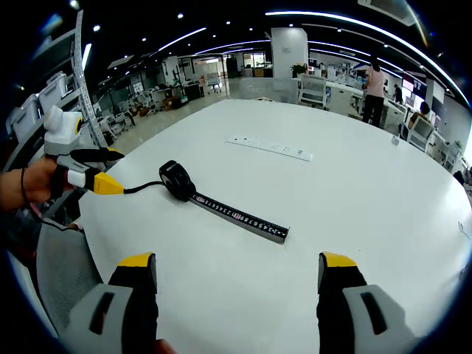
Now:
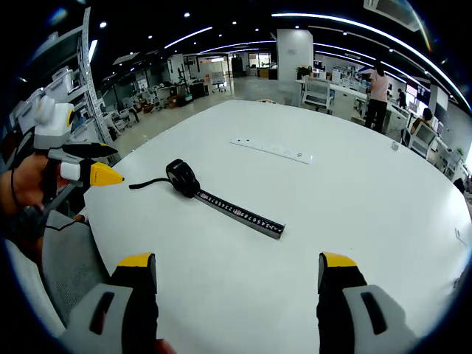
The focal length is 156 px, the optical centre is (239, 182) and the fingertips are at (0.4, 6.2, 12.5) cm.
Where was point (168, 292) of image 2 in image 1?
[166, 293]
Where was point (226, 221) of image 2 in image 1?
[224, 225]
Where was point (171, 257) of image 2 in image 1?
[169, 260]
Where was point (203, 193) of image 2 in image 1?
[200, 196]
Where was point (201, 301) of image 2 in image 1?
[200, 301]
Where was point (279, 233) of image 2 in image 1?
[283, 237]
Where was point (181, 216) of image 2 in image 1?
[176, 220]
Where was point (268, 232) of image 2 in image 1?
[271, 237]
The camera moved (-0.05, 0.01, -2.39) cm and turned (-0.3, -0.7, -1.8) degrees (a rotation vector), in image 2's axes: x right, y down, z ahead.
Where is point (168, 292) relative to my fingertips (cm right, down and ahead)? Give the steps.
Same point in image 1: (166, 293)
Lens distortion: too large to triangulate
Estimated depth ≈ 21.2 cm
Right of the camera ≈ -12.9 cm
Down from the camera ≈ 20.2 cm
Offset = (right, down, depth) - fingertips = (-12.9, 20.2, 21.2) - (0.4, 6.2, 12.5) = (-13.3, 14.0, 8.7) cm
Is that point where the fingertips would close? no
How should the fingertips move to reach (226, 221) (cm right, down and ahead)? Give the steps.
Same point in image 1: (224, 225)
Lens distortion: small
With the camera's turn undone = (224, 225) rotated by (0.3, 0.7, 1.8) degrees = (225, 224)
Parallax in y = 224 - 221 = 3 px, too small to triangulate
Estimated depth ≈ 32.6 cm
Right of the camera ≈ -2.8 cm
Down from the camera ≈ 8.4 cm
Offset = (right, down, depth) - fingertips = (-2.8, 8.4, 32.6) - (0.4, 6.2, 12.5) = (-3.2, 2.2, 20.1) cm
Is that point where the fingertips would close? no
